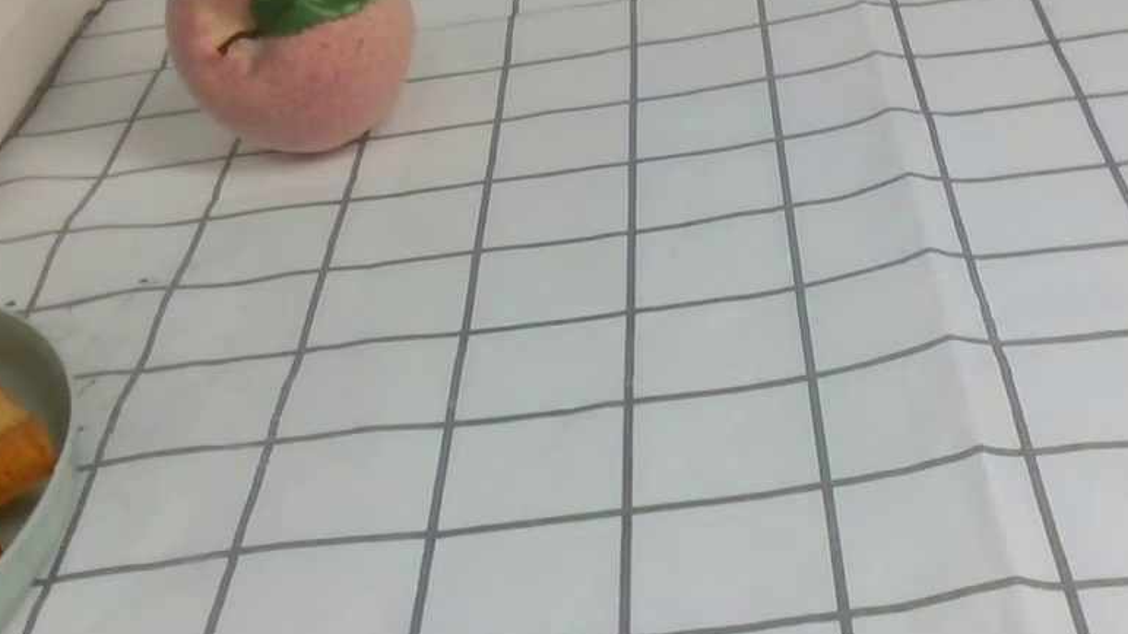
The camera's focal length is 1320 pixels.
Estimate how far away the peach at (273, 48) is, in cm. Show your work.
Actual span ≈ 7.6 cm
Edge pixels: (170, 48), (412, 48)
Span in the image = 412 - 170 = 242 px
Depth = focal length * actual span / span in the image = 1320 * 7.6 / 242 = 41.5 cm
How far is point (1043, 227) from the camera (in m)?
0.367
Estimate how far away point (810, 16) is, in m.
0.477
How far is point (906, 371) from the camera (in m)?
0.334
